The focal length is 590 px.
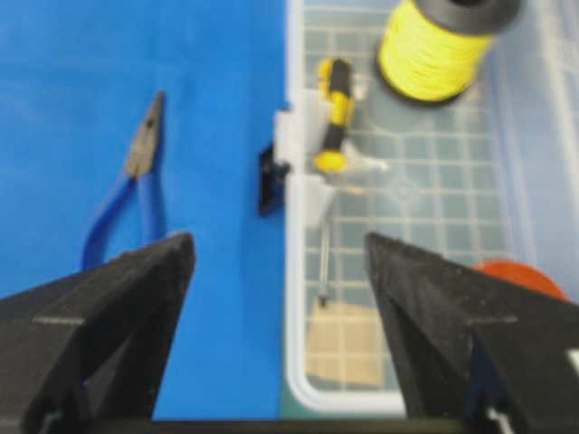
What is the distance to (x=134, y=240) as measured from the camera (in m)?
0.381

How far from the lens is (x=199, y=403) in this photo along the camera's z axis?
347 mm

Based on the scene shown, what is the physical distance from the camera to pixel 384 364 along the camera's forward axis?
36.3 centimetres

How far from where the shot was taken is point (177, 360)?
0.355 meters

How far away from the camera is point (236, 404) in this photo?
1.137 ft

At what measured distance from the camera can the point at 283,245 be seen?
0.383 m

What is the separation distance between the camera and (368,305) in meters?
0.378
